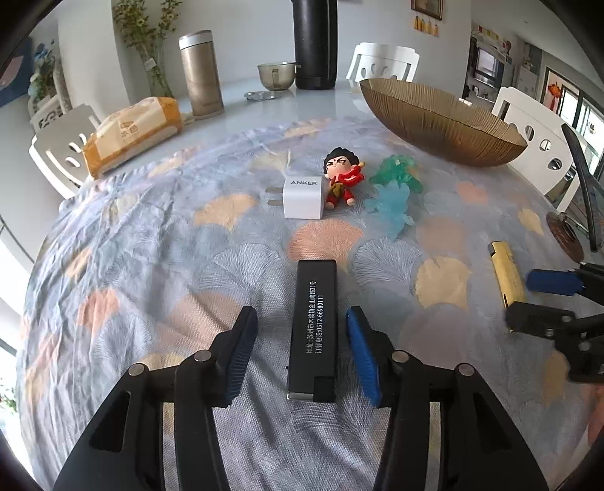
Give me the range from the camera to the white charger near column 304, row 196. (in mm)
around 160 mm

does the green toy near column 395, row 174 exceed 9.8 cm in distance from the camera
yes

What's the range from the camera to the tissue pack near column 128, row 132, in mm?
around 271 mm

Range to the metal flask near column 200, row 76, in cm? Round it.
around 32 cm

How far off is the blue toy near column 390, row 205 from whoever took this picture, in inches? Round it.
around 6 in

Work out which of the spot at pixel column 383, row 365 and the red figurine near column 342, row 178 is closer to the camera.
the spot at pixel column 383, row 365

